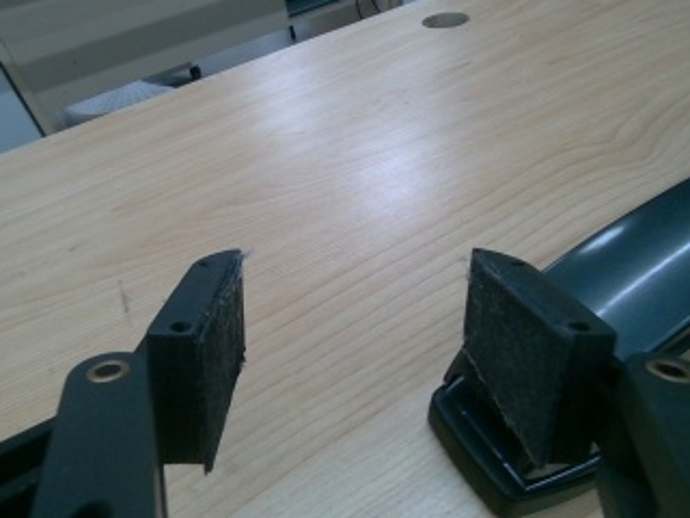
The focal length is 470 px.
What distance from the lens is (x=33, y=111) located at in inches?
46.23

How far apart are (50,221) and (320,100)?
9.32 inches

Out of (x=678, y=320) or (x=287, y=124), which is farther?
(x=287, y=124)

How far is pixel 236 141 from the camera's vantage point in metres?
0.372

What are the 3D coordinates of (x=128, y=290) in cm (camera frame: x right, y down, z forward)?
(-12.5, 1.8, 26.0)

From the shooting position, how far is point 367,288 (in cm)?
24.1

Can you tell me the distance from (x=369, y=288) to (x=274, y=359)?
0.198 feet

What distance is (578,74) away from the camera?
0.380 metres

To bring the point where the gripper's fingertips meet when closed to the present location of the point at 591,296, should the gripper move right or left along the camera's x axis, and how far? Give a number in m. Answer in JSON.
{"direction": "right", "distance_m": 0.073}

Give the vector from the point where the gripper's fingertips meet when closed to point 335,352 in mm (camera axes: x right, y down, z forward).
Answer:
(-5, 35, 100)

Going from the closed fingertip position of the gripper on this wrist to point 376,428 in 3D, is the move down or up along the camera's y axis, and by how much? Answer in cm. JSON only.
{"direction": "down", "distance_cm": 5.9}

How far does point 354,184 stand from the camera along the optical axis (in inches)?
12.13

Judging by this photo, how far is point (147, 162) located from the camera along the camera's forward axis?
365mm

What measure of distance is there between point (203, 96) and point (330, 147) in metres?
0.181

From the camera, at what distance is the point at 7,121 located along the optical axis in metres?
1.139

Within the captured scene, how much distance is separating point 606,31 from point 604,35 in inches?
0.46

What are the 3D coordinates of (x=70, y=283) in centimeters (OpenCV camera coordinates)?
(-16.6, 1.5, 27.0)

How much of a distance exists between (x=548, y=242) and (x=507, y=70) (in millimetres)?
217

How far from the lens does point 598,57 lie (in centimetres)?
39.8

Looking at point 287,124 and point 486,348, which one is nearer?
point 486,348

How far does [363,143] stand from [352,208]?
7.6 centimetres

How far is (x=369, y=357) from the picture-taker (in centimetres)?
21.0

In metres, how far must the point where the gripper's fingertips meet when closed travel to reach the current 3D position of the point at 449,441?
0.088

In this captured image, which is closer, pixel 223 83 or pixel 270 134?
pixel 270 134

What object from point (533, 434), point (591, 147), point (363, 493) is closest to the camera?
point (533, 434)

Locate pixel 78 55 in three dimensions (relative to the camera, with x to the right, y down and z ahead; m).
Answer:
(-0.719, -0.551, 1.201)

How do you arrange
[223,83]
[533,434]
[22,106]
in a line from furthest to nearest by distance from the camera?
[22,106], [223,83], [533,434]
